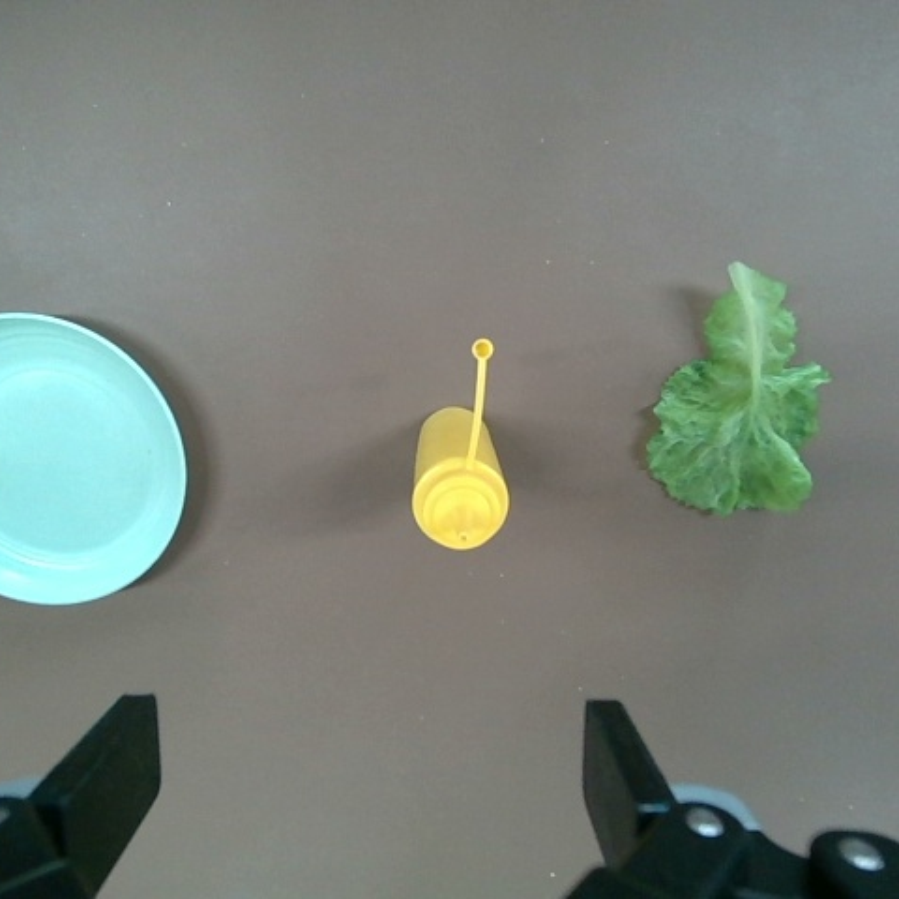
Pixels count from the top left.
Query: Is the yellow squeeze bottle on the left or right of the gripper as seen in the photo?
Result: right
Query: Is the mint-green plate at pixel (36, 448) on the left or right of the gripper as seen in the photo?
Result: left
Query: Is the leaf on the left or right of the gripper as seen in the photo?
Result: right
Query: Is moving up or moving down in the wrist cam view what aims the gripper at the leaf?
Result: up
